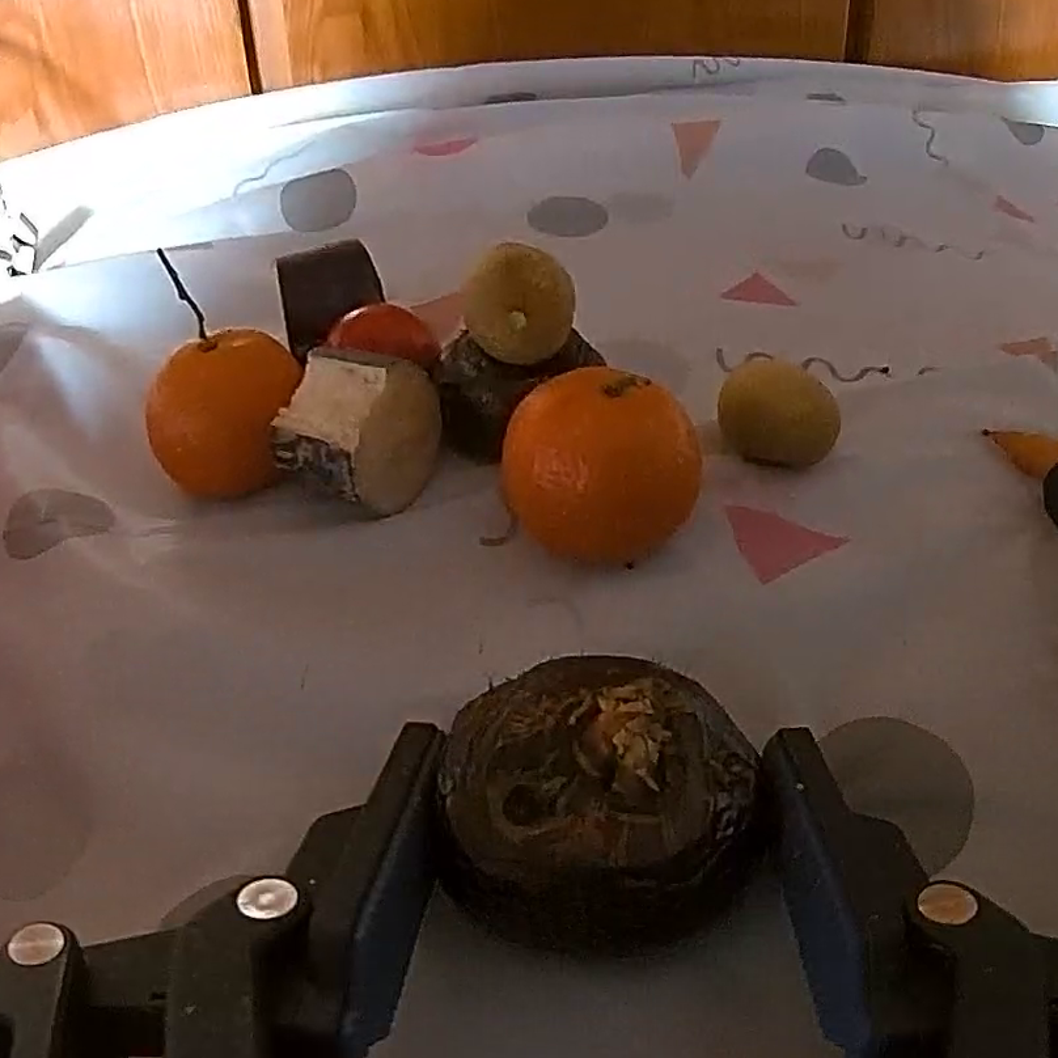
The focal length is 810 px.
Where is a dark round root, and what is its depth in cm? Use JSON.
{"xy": [599, 802], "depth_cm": 9.7}
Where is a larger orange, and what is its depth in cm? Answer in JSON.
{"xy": [601, 464], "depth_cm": 14.5}
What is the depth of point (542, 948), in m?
0.098
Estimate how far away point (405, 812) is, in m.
0.095
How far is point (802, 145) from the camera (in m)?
0.340
